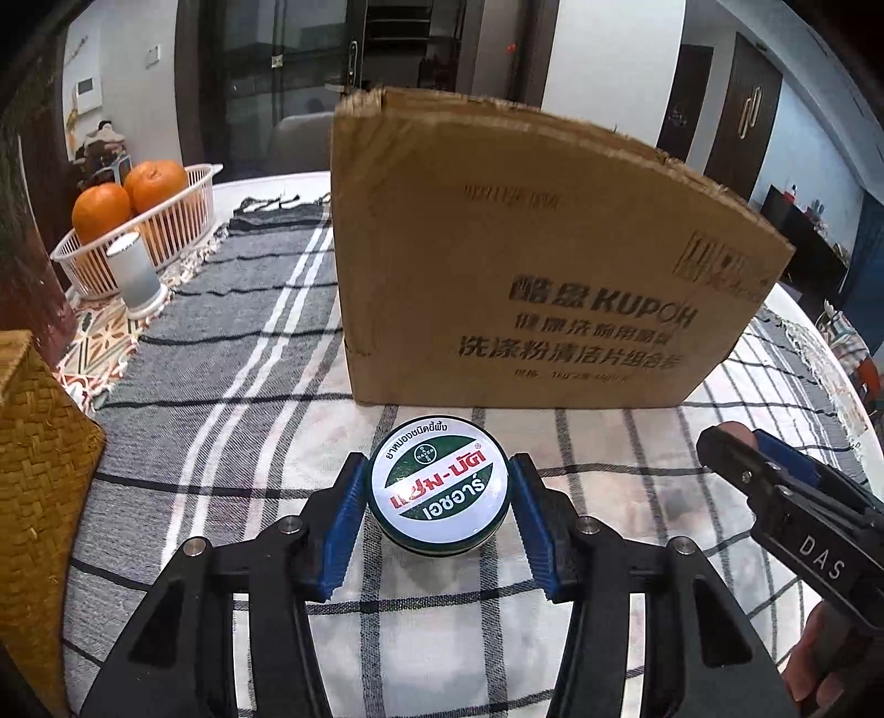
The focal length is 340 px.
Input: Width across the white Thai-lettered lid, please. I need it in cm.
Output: 4.5
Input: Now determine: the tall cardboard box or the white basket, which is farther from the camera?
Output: white basket
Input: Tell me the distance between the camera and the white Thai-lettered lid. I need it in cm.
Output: 10.3
